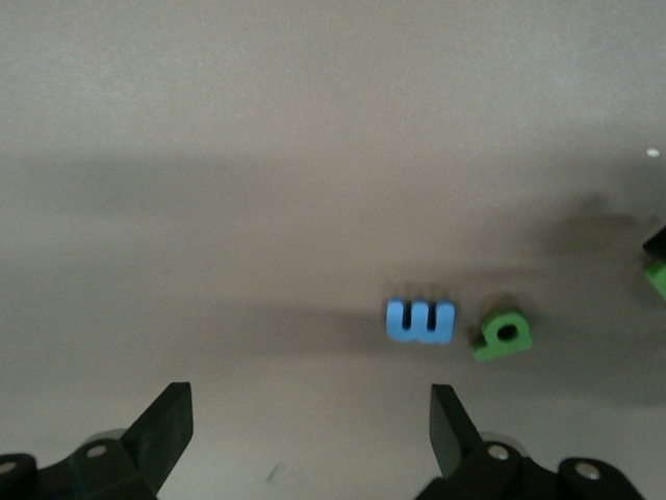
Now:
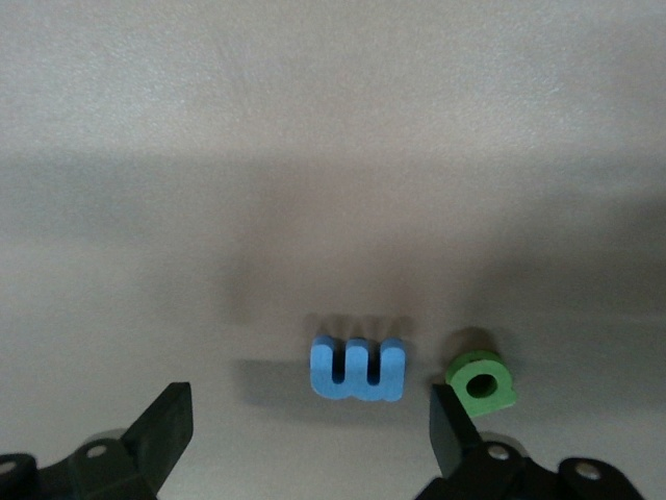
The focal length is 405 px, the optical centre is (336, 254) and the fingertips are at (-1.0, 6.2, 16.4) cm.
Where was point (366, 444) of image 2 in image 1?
[423, 376]
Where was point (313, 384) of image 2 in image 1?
[388, 330]
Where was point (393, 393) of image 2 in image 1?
[445, 337]
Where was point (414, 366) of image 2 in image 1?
[460, 318]
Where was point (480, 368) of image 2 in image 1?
[506, 319]
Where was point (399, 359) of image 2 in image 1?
[449, 314]
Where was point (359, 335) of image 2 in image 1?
[421, 297]
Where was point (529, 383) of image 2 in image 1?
[543, 332]
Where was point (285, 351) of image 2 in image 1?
[368, 307]
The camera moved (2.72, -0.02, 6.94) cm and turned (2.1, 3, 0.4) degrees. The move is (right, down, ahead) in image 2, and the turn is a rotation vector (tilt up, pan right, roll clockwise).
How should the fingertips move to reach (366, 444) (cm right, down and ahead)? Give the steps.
Same point in image 1: (423, 376)
Lens distortion: small
Without the rotation = (423, 376) rotated by (-2.1, -3, -0.4) degrees = (403, 391)
Parallax in y = 391 - 444 = -53 px
Pixels from centre = 391 - 254 = 137 px
Depth = (focal length * move down - pixels from centre * move ahead) / parallax = (405 * (-0.02) - 137 * 6.94) / (-53) = (-8.1 - 950.78) / (-53) = -958.88 / (-53) = 18.1 cm
Right of the camera = (x - centre x) * depth / focal length = (366 - 336) * 18.1 / 405 = 1.3 cm
Down from the camera = (y - centre y) * depth / focal length = (444 - 254) * 18.1 / 405 = 8.5 cm
From the fingertips = (right, down, depth) - fingertips = (1.3, 8.5, 18.1) - (-1.0, 6.2, 16.4) = (2.3, 2.3, 1.7) cm
Would the fingertips close on that exact spot? no
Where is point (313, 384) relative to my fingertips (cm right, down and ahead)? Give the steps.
Same point in image 1: (388, 330)
Lens distortion: small
Without the rotation = (388, 330) rotated by (-2.1, -3, -0.4) degrees = (367, 345)
Parallax in x = 367 - 313 = 54 px
Pixels from centre = 367 - 336 = 31 px
Depth = (focal length * move right - pixels from centre * move ahead) / parallax = (405 * 2.72 - 31 * 6.94) / 54 = (1101.6 - 215.14) / 54 = 886.46 / 54 = 16.4 cm
Right of the camera = (x - centre x) * depth / focal length = (313 - 336) * 16.4 / 405 = -0.9 cm
Down from the camera = (y - centre y) * depth / focal length = (384 - 254) * 16.4 / 405 = 5.3 cm
From the fingertips = (right, down, depth) - fingertips = (-0.9, 5.3, 16.4) - (-1.0, 6.2, 16.4) = (0.1, -0.9, 0.0) cm
Would the fingertips close on that exact spot? yes
